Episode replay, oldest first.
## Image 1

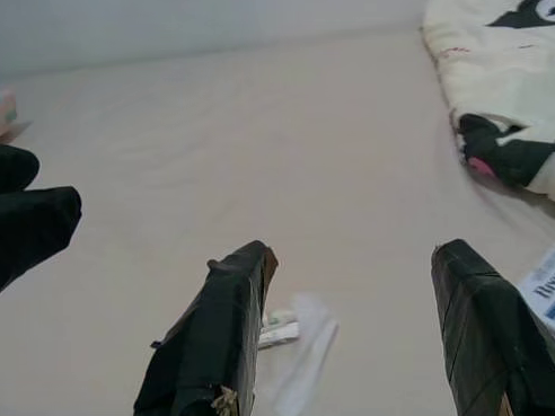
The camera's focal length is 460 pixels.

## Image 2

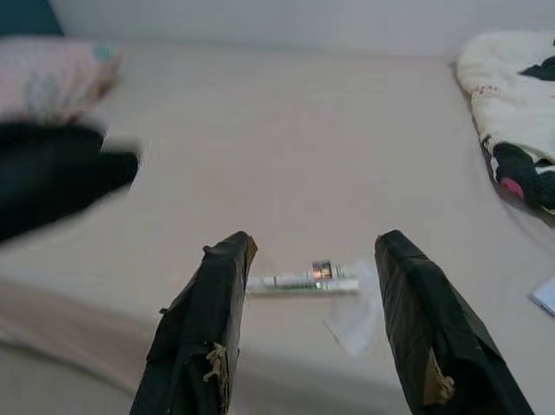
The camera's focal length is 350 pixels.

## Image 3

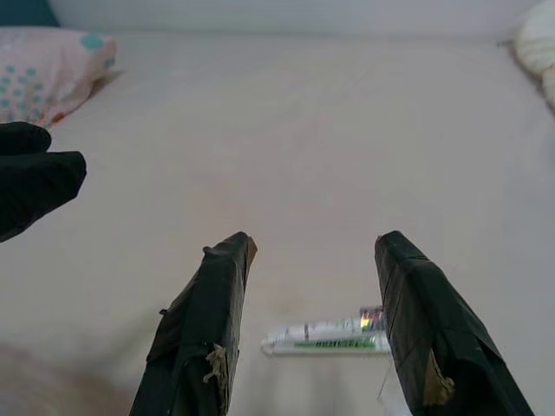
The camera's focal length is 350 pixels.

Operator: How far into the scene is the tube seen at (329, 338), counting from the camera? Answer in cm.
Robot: 31.1 cm
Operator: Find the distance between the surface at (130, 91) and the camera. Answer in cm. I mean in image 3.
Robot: 76.0 cm
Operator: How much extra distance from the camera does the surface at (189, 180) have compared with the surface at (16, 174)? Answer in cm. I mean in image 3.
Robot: 39.4 cm
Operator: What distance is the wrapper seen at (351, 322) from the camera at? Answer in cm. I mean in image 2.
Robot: 41.8 cm
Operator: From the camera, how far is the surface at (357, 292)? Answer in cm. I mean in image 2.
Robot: 44.3 cm
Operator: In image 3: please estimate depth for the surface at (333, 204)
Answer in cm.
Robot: 45.1 cm
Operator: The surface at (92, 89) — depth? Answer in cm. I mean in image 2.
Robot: 82.4 cm
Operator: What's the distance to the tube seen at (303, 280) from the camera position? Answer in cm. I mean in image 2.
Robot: 45.0 cm
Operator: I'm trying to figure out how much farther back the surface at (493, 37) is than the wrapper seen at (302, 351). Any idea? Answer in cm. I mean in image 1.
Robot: 27.9 cm
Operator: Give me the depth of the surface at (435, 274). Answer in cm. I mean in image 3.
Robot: 7.7 cm
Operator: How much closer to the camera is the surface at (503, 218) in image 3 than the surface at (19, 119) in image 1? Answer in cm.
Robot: 63.6 cm
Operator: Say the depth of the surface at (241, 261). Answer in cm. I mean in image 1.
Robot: 9.2 cm
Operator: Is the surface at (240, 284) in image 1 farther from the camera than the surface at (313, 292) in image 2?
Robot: nope
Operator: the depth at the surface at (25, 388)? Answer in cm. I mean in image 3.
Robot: 34.0 cm
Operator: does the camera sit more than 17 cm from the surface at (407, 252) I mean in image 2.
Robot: nope
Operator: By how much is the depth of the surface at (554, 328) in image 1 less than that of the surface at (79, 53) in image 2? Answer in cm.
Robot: 41.3 cm
